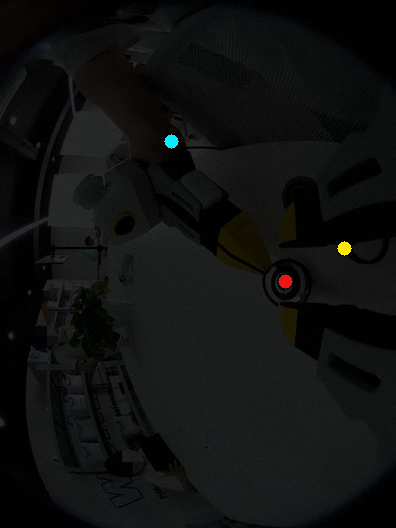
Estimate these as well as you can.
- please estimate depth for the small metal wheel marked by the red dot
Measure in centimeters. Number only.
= 14.1
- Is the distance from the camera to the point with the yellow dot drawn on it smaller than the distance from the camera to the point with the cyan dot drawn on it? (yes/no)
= Yes
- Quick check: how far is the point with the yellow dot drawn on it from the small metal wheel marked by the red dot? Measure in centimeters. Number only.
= 6.3
